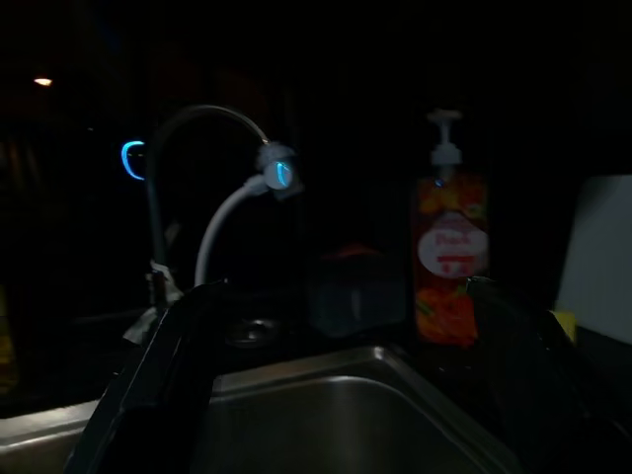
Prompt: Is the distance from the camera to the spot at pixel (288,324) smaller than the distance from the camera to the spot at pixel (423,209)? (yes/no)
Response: no

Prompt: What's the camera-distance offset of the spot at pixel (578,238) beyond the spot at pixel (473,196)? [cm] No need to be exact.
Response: 7

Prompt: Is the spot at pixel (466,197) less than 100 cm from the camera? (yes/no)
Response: yes

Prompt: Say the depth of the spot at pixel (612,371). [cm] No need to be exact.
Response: 39

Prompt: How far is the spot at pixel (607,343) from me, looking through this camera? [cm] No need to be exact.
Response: 45

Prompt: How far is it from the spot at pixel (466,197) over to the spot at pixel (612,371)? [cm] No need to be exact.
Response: 22

